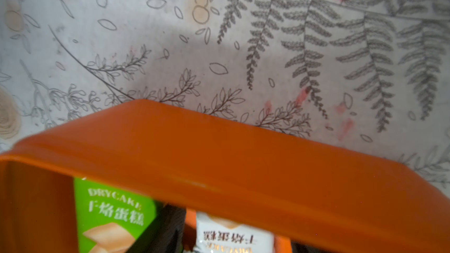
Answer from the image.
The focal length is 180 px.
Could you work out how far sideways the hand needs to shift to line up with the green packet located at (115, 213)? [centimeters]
6.0 centimeters to the left
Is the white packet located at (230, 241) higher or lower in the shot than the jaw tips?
lower
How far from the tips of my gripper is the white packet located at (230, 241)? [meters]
~0.023 meters
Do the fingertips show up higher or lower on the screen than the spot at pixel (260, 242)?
higher
